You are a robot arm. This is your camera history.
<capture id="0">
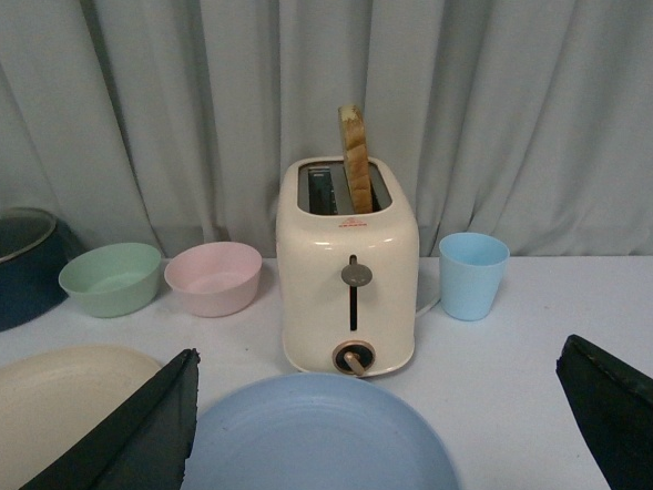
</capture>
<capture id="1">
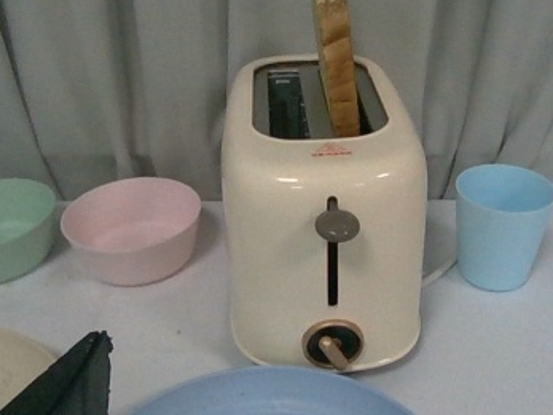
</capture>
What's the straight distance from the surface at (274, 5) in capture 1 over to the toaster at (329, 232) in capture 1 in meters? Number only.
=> 0.250
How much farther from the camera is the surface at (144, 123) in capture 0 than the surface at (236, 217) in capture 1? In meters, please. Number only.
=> 0.139
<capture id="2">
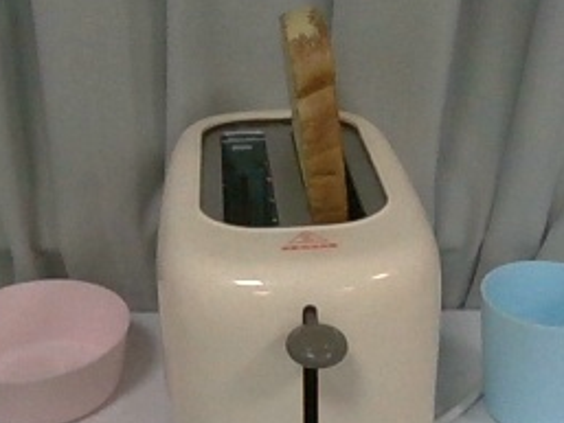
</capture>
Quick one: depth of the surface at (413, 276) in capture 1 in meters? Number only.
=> 0.400
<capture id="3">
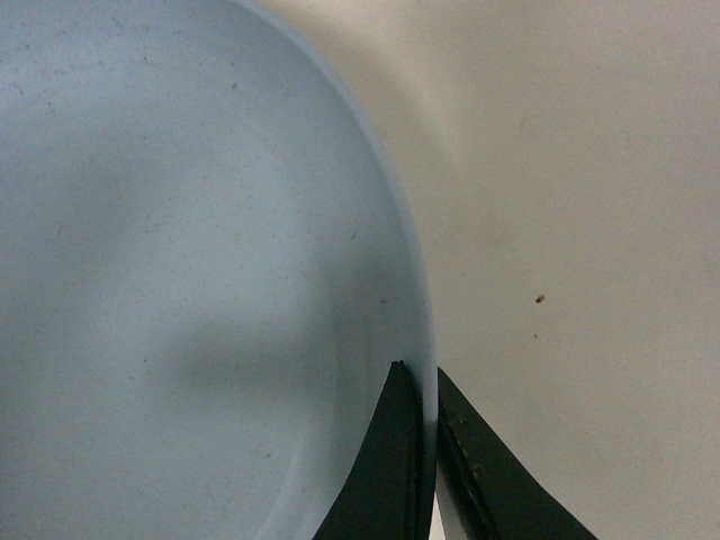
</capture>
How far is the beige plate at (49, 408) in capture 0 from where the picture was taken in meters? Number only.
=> 0.399
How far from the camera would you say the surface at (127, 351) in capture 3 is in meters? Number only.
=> 0.123
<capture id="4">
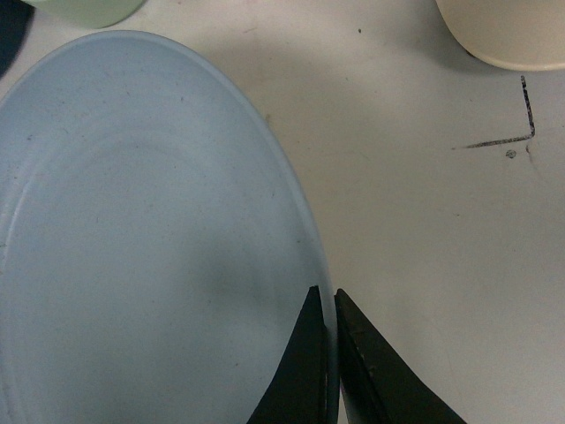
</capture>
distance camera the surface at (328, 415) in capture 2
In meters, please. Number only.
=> 0.372
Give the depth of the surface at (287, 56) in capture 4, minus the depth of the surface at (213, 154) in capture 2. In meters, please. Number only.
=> -0.270
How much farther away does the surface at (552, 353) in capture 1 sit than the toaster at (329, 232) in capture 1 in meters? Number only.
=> 0.104
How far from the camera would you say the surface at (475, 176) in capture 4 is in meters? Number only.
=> 0.181
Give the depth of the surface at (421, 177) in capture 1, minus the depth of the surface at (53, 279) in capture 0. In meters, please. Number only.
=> -0.167
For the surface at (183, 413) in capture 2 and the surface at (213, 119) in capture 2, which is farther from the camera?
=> surface at (213, 119) in capture 2
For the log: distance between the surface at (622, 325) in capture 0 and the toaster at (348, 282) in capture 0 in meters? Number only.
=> 0.362
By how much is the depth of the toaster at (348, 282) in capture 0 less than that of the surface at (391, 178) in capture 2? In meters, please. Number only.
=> 0.100
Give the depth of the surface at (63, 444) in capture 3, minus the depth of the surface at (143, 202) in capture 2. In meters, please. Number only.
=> -0.458
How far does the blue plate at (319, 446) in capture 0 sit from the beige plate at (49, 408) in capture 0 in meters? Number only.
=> 0.253
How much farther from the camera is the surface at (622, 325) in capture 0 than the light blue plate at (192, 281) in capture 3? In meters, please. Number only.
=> 0.376
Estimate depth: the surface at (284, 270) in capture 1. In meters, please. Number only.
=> 0.380
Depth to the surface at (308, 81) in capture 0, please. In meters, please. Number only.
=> 0.498
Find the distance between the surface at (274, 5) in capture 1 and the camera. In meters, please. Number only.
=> 0.517
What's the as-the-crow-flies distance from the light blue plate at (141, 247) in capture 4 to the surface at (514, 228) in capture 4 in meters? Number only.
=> 0.174
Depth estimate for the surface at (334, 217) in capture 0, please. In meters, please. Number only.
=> 0.392
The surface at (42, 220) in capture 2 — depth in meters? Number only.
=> 0.594
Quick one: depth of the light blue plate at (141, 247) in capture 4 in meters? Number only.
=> 0.143
